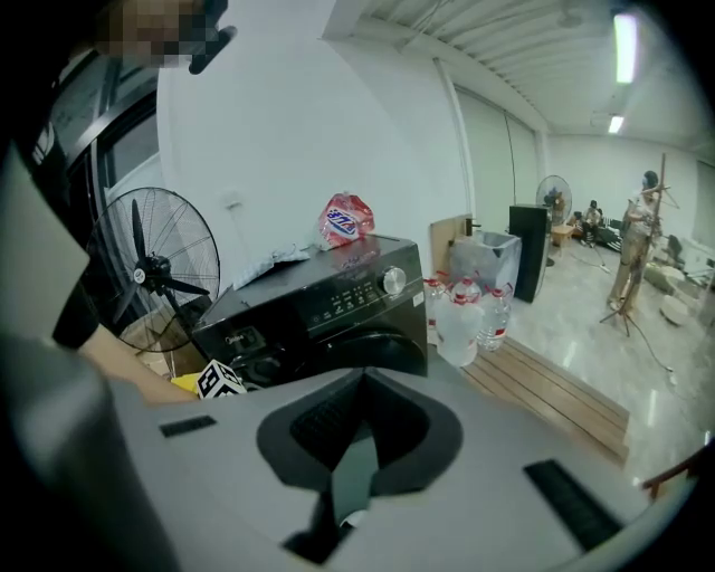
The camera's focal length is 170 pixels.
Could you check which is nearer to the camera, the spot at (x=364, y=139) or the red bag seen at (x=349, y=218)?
the red bag seen at (x=349, y=218)
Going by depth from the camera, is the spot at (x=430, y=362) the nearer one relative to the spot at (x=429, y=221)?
yes
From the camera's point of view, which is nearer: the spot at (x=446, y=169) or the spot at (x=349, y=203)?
the spot at (x=349, y=203)
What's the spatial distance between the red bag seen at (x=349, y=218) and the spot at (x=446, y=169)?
~132.2 cm
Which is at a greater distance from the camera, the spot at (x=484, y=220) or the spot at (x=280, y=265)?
the spot at (x=484, y=220)
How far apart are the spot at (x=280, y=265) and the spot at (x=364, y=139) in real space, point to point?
~104.6 cm
